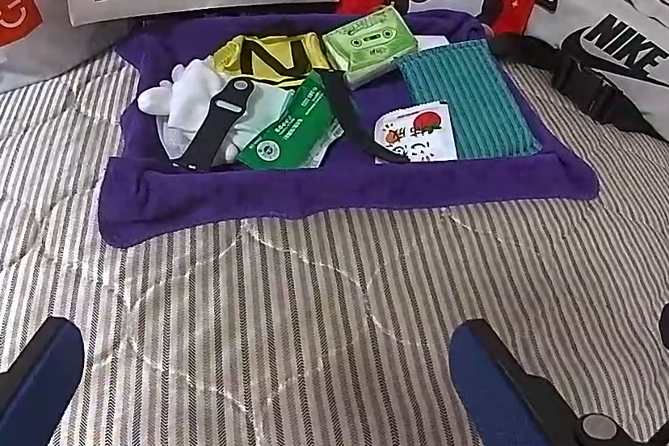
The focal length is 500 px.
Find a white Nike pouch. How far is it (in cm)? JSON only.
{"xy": [655, 39], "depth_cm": 38.4}
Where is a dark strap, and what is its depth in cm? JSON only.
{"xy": [217, 124], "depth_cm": 36.2}
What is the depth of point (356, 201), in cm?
35.1
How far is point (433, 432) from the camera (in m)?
0.250
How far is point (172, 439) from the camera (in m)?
0.246
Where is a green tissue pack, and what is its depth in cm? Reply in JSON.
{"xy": [294, 135], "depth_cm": 37.5}
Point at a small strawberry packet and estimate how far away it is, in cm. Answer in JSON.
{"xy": [416, 131], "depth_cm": 37.5}
